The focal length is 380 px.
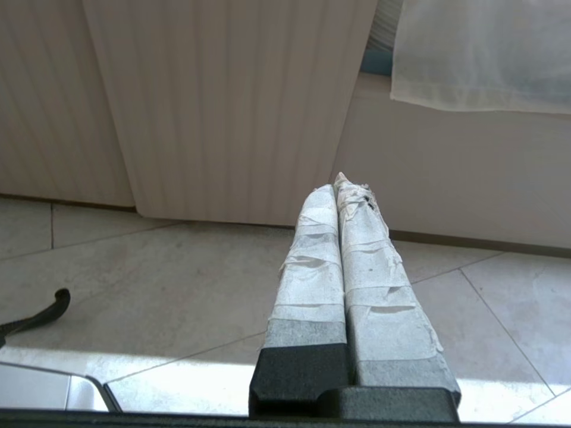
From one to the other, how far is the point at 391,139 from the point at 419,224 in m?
0.286

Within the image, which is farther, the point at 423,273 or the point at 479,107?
the point at 423,273

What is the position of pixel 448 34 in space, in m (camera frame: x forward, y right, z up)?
(0.635, 0.277, 0.305)

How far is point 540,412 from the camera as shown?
75.3 cm

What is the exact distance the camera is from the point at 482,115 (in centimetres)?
69.5

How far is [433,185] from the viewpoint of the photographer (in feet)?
2.735

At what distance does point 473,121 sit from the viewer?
2.320 ft

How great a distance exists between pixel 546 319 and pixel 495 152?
0.451m

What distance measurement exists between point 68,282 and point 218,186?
0.377 metres

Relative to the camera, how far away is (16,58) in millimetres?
643

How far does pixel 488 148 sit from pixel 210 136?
1.820ft

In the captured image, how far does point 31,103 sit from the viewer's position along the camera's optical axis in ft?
2.324

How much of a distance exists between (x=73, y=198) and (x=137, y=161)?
220 mm

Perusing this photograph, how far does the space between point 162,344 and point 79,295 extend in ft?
0.702

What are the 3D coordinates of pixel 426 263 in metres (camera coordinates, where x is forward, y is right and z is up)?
(0.945, 0.354, -0.123)

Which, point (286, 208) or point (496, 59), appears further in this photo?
point (286, 208)

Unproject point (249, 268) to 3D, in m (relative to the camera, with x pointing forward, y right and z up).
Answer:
(0.894, -0.083, -0.127)

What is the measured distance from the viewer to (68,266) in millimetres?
859

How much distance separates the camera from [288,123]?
2.349ft

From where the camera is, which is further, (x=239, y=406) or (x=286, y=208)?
(x=286, y=208)

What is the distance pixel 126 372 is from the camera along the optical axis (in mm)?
724
